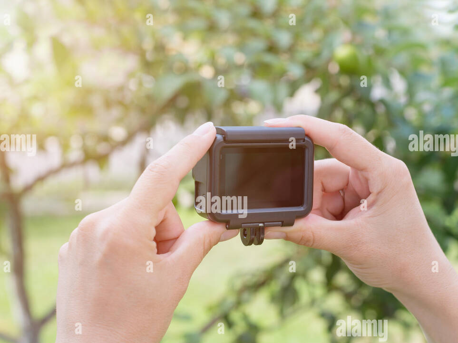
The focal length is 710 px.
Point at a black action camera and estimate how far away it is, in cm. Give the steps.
Position in the image: (255, 179)
Edges: (194, 205), (313, 154)
Size in pixels = √((313 - 194)² + (205 - 154)²) = 129 px
Real size ≈ 8.2 cm
Distance = focal length × real size / size in pixels = 710 × 8.2 / 129 = 45.1 cm
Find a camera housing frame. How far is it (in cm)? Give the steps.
Position in the image: (254, 141)
Edges: (211, 220), (303, 129)
Size in pixels = √((303 - 211)² + (220 - 129)²) = 129 px
Real size ≈ 8.2 cm
Distance = focal length × real size / size in pixels = 710 × 8.2 / 129 = 45.1 cm
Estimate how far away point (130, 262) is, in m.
0.393
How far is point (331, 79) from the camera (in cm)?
64.8
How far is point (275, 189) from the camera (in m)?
0.462
